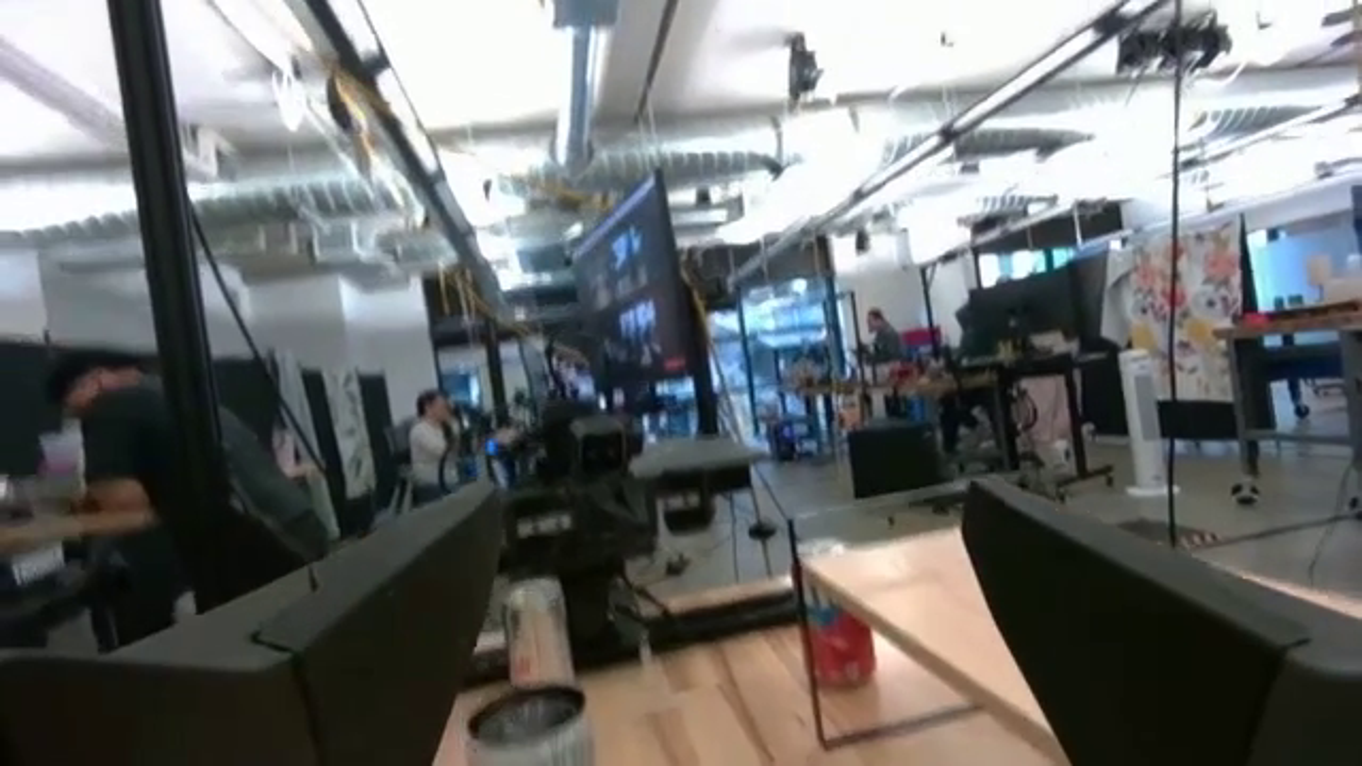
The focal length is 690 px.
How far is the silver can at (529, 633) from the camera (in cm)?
57.1
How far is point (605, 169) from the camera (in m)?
4.24
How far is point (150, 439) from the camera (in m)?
1.74
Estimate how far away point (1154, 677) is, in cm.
7.1
